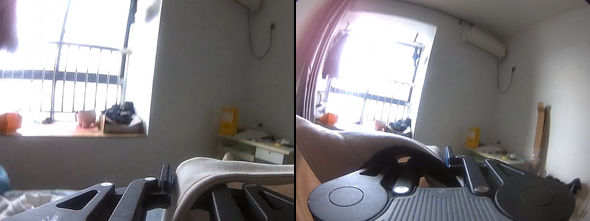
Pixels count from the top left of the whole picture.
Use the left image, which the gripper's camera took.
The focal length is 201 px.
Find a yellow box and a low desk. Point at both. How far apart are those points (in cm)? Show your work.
Yellow box: pixel (227, 119), depth ≈ 181.5 cm
Low desk: pixel (261, 145), depth ≈ 151.7 cm
Offset in the image plane ≈ 29.9 cm
Depth offset = 181.5 − 151.7 = 29.8 cm
Straight-line distance = √(offset in the image plane² + depth offset²) = √(29.9² + 29.8²) = 42.2 cm
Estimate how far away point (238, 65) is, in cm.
202.9
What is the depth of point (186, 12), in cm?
164.8
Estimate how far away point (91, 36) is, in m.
1.921
